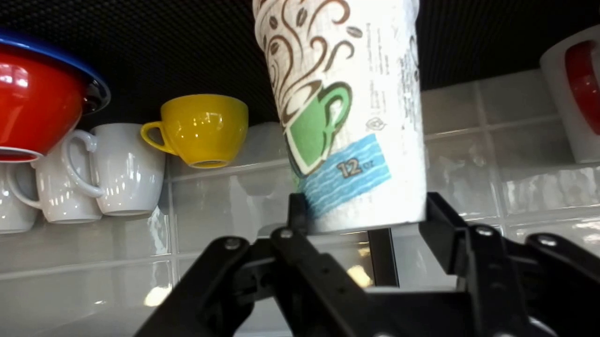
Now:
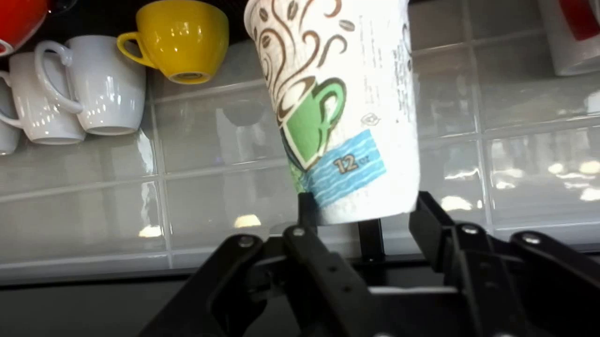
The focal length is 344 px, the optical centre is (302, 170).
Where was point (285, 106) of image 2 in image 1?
moved
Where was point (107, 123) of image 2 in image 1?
[125, 206]
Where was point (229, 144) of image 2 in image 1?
[244, 223]
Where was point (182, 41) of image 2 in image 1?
[203, 129]
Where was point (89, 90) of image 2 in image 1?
[110, 174]
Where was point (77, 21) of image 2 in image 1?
[105, 112]
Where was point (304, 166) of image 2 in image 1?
moved
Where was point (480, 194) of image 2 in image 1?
hidden
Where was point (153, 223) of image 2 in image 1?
hidden
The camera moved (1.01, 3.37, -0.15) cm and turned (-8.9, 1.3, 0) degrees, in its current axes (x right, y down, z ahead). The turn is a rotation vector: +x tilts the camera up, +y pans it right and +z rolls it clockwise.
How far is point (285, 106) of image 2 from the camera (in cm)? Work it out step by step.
In image 1: it moved, so can't triangulate
Estimated depth ≈ 15.6 cm
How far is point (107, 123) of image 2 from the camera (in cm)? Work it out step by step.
In image 1: (125, 206)
Lens distortion: small
With the camera's turn undone = (125, 206) rotated by (8.9, -1.3, 0) degrees = (116, 153)
Parallax in y = 153 - 123 = 30 px
Pixels from centre = 153 - 170 = -17 px
Depth = (focal length · move down - pixels from centre · move ahead) / parallax = (344 · 3.37 - (-17) · (-0.15)) / 30 = (1159.28 - 2.55) / 30 = 1156.73 / 30 = 38.6 cm
